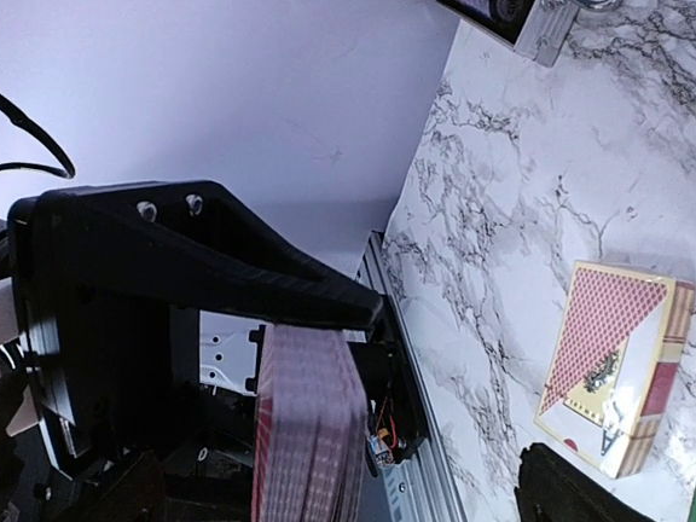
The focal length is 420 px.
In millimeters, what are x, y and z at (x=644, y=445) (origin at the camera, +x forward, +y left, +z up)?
(140, -132, -81)

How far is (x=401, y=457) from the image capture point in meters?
0.37

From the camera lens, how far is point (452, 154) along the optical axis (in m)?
0.39

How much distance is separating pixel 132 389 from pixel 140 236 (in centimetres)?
7.0

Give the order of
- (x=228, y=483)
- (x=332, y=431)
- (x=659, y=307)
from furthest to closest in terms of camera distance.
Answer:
(x=659, y=307), (x=228, y=483), (x=332, y=431)

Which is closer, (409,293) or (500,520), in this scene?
(500,520)

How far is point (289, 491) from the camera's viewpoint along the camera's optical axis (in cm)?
6.3

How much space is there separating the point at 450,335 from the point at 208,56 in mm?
395

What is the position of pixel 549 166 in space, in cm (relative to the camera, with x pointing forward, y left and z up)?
(24.8, -13.2, 6.2)

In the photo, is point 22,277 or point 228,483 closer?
point 22,277

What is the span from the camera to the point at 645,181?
0.558 feet

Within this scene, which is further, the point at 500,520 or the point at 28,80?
the point at 28,80

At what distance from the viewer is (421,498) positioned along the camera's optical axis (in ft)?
1.10

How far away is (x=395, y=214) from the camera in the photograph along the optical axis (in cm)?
51.4

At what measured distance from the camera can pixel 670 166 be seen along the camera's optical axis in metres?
0.16

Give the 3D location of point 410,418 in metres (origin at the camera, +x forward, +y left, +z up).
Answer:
(0.368, -0.059, -0.147)

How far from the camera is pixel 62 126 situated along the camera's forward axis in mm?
428

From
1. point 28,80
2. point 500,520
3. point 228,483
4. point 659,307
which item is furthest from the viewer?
point 28,80

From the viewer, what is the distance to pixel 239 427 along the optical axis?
0.15 meters

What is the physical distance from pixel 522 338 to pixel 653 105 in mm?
164

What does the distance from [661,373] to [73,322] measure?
21.2 cm

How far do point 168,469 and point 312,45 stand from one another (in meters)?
0.45

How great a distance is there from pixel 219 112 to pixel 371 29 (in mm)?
206
